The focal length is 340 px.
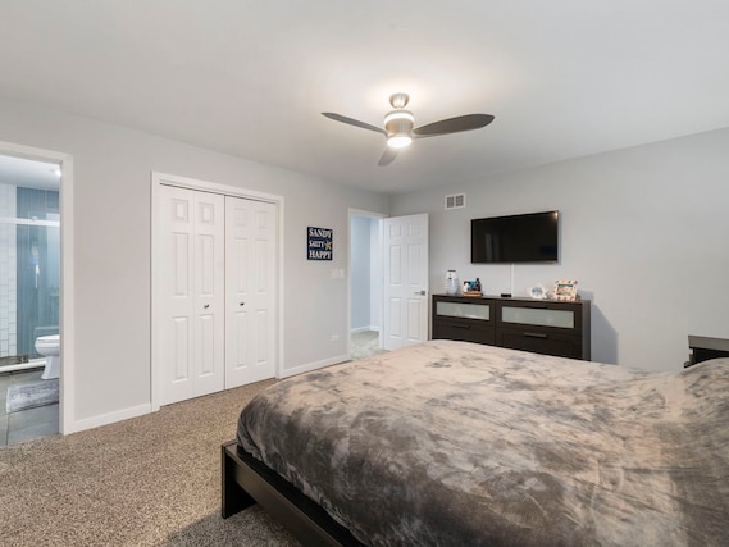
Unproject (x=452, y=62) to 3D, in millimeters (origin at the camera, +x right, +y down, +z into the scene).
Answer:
(527, -1262, 2056)

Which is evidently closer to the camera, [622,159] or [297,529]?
[297,529]

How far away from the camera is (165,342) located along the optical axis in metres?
3.26

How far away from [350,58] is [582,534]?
229 cm

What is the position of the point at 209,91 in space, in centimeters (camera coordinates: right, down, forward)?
(-108, -127, 237)

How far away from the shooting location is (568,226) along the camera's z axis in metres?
3.87

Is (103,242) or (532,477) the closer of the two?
(532,477)

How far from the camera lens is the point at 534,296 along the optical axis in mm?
3925

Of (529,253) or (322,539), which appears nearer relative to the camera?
(322,539)

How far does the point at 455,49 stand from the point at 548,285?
9.71ft

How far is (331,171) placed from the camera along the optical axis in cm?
422

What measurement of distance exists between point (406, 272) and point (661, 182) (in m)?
3.03

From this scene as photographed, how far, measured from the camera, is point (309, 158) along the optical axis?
148 inches

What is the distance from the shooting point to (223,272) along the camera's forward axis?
12.0 feet

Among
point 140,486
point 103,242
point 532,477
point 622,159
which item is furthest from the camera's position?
point 622,159

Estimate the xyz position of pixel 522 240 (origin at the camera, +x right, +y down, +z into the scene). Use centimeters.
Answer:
(187, -40, 411)

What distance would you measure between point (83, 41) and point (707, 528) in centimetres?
312

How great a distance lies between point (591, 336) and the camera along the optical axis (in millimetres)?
3695

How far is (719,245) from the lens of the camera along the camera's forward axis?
9.99ft

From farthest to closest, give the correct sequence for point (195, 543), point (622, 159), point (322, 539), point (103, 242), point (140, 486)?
point (622, 159) > point (103, 242) > point (140, 486) > point (195, 543) > point (322, 539)

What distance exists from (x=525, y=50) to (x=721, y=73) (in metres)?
1.34

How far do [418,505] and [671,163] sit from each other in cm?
392

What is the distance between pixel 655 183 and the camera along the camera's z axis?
3.33 metres
